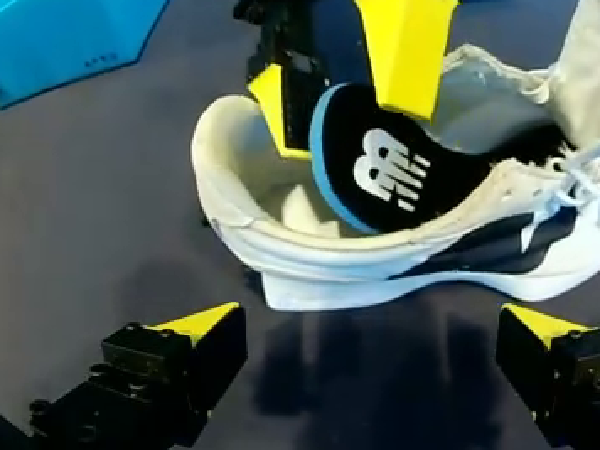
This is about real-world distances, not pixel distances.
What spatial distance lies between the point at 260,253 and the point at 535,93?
13.7 centimetres

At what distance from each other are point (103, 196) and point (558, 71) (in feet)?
1.069

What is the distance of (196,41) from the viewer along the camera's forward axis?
330mm

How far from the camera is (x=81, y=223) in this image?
0.268m

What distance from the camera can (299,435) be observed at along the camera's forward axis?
0.183 meters

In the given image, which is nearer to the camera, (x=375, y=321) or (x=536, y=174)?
(x=536, y=174)

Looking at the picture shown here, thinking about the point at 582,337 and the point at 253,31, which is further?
the point at 253,31

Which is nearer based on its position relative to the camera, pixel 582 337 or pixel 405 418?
pixel 582 337

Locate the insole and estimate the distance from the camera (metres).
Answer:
[385, 176], 0.128 metres

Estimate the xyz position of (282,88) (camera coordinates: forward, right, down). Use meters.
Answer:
(0.124, -0.008, -0.049)

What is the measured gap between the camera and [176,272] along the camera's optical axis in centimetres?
23.5

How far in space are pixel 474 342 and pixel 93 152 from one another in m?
0.346

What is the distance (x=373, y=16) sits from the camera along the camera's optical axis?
0.283 ft

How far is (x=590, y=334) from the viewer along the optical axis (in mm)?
60

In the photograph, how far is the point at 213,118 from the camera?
125 mm

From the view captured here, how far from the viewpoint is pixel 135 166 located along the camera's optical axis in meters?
0.278

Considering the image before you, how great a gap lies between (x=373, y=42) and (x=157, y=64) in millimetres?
317

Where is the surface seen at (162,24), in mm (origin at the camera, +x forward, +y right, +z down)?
(360, -179, -229)
